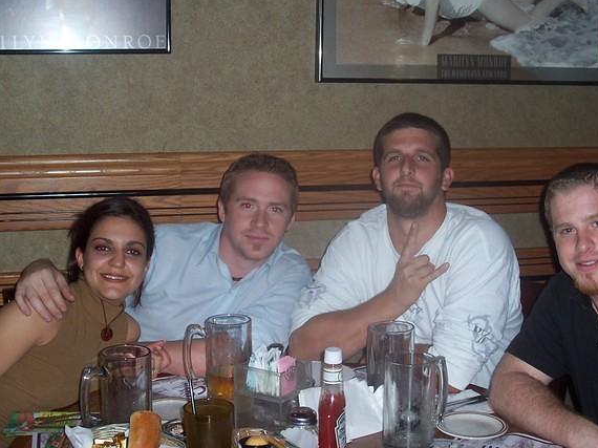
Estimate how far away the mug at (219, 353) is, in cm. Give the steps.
Opposite edges: (218, 314), (218, 398)
Real span ~ 17.2 cm
Apparent span = 398 - 314 = 84 px
Focal length ~ 890 px
Distance = focal length * real span / apparent span = 890 * 17.2 / 84 = 182.2 cm
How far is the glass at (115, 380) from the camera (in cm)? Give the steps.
Opposite edges: (114, 345), (114, 424)
Real span ~ 14.3 cm
Apparent span = 424 - 345 = 79 px
Distance = focal length * real span / apparent span = 890 * 14.3 / 79 = 161.1 cm
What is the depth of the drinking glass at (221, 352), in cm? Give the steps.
Opposite edges: (231, 313), (231, 401)
Real span ~ 18.1 cm
Apparent span = 401 - 313 = 88 px
Distance = focal length * real span / apparent span = 890 * 18.1 / 88 = 183.1 cm
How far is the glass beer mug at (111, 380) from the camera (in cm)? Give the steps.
Opposite edges: (115, 345), (115, 423)
Real span ~ 14.2 cm
Apparent span = 423 - 345 = 78 px
Distance = focal length * real span / apparent span = 890 * 14.2 / 78 = 162.0 cm
